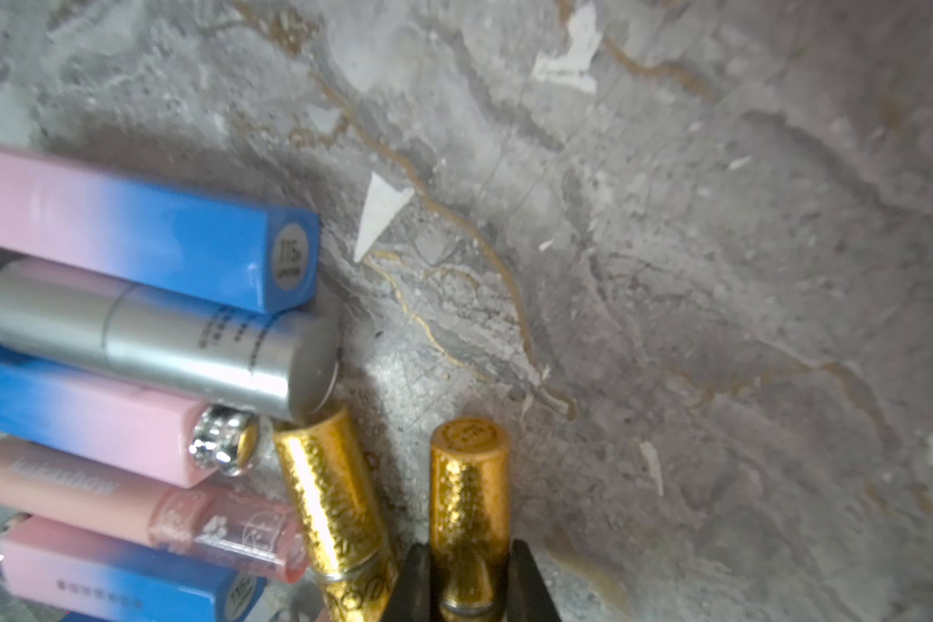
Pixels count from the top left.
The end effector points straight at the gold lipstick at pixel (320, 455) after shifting 3.5 cm left and 2.7 cm up.
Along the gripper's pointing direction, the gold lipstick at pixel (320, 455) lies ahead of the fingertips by 0.6 cm.
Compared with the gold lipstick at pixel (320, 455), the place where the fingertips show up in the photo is lower.
